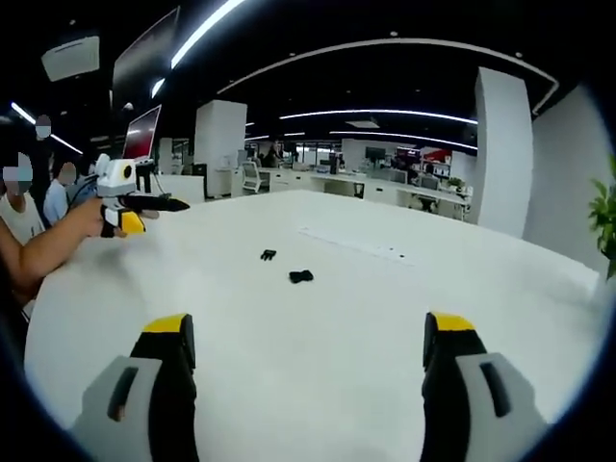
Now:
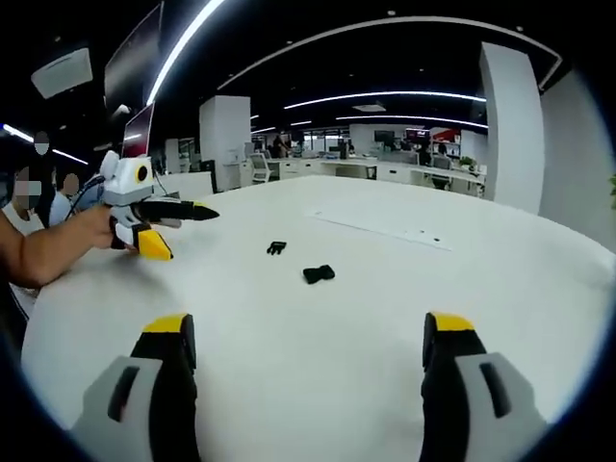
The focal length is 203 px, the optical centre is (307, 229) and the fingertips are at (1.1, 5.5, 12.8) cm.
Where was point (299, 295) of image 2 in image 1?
[286, 299]
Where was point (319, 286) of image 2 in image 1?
[302, 288]
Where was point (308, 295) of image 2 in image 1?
[294, 298]
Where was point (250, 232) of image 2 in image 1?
[243, 240]
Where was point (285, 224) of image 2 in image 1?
[274, 235]
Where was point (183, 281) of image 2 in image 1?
[176, 281]
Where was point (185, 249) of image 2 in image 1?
[179, 251]
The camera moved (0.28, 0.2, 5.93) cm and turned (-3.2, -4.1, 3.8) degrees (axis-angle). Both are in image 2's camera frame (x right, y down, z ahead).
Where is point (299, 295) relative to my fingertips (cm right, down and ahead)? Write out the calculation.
Same point in image 1: (286, 299)
Lens distortion: small
Corrected for the turn = (286, 299) rotated by (3.2, 4.1, -3.8) degrees = (305, 287)
Shift in y = 287 - 295 = -8 px, too small to triangulate
Depth by eye ~ 18.9 cm
Right of the camera ~ -0.7 cm
Down from the camera ~ 6.4 cm
Offset = (right, down, depth) - fingertips = (-0.7, 6.4, 18.9) - (1.1, 5.5, 12.8) = (-1.8, 0.9, 6.1) cm
Between the fingers? no
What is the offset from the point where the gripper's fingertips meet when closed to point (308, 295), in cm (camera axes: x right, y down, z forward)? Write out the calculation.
Same point in image 1: (294, 298)
Lens distortion: too large to triangulate
Depth by eye ~ 18.9 cm
Right of the camera ~ 0.1 cm
Down from the camera ~ 6.3 cm
Offset = (right, down, depth) - fingertips = (0.1, 6.3, 18.9) - (1.1, 5.5, 12.8) = (-1.0, 0.8, 6.1) cm
Between the fingers? no
